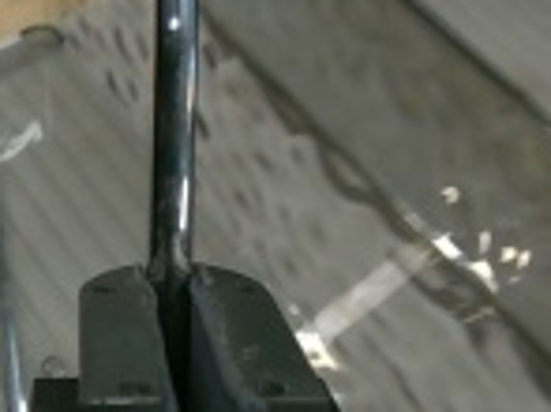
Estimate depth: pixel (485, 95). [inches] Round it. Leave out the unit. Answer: 9
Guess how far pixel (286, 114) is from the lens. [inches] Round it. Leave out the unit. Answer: 8
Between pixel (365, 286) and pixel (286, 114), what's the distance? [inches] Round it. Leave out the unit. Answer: 2
